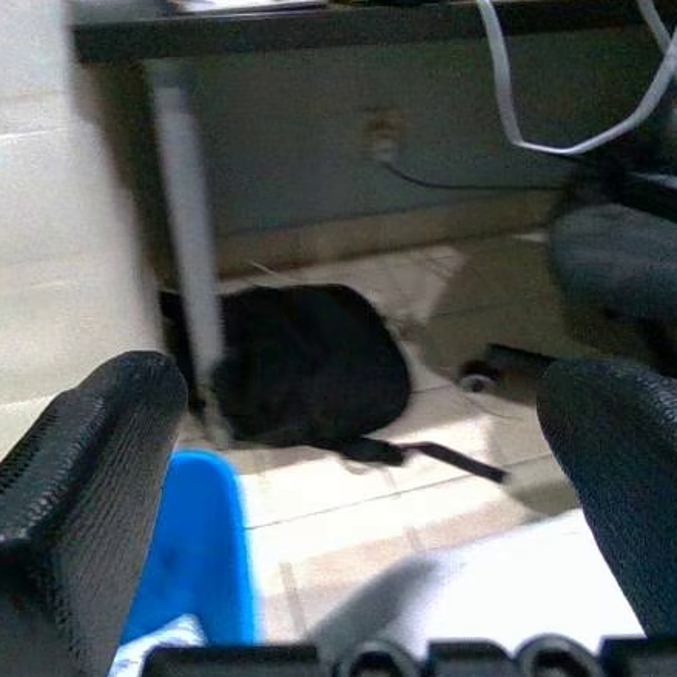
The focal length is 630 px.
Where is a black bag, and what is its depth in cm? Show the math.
Location: (296, 358)
Edges: (352, 459), (374, 311)
Apparent span = √((374 − 352)² + (459 − 311)²) = 150 px
Real span ≈ 24.3 cm
Distance = focal length × real span / apparent span = 630 × 24.3 / 150 = 102.1 cm
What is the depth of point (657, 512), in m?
0.072
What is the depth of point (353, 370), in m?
0.938
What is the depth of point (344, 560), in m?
0.844
